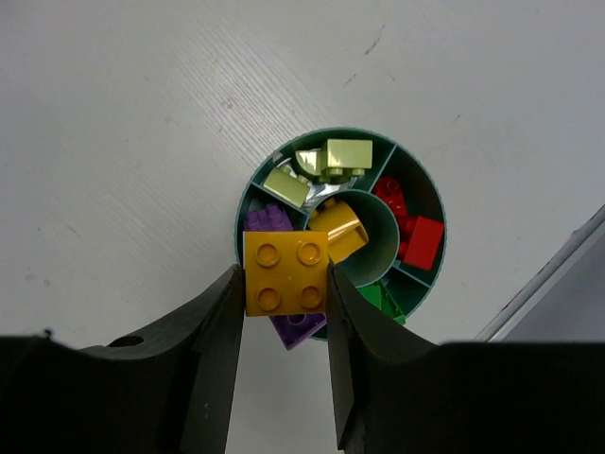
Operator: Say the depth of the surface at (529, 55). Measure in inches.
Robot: 14
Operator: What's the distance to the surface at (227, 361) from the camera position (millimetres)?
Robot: 108
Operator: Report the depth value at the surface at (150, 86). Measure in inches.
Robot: 13
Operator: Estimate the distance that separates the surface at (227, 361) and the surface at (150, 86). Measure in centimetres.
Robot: 30
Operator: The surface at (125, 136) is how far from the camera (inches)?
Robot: 13
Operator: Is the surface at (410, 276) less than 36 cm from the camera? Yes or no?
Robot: Yes.
